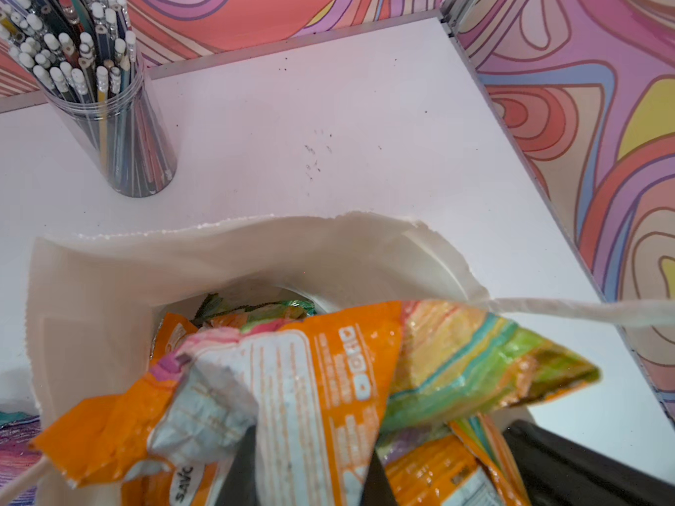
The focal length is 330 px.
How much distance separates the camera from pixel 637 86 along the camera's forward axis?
0.46 meters

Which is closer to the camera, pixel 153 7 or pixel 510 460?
pixel 510 460

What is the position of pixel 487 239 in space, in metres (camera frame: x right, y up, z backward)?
(0.198, 0.017, -0.485)

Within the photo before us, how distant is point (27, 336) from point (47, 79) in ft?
0.68

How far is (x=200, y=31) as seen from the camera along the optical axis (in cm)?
43.6

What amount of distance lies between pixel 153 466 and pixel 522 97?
0.67 metres

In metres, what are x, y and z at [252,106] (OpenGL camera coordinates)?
(-0.119, 0.187, -0.445)

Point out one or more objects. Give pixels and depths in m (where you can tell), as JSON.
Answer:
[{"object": "paper bag", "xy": [122, 255]}, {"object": "cord handle", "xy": [636, 312]}, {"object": "crumpled orange pouch", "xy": [302, 377], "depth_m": 0.074}]

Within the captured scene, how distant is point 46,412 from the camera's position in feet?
0.29

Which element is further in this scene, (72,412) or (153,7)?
(153,7)

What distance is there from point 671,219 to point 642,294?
0.348ft

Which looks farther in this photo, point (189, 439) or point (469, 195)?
point (469, 195)

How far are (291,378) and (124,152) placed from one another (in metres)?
0.33

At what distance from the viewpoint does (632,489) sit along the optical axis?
9.4 cm

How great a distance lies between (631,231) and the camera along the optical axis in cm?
50.6

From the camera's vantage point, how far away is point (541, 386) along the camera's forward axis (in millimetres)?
91

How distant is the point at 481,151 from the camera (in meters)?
0.53

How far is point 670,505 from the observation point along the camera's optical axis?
0.297 feet
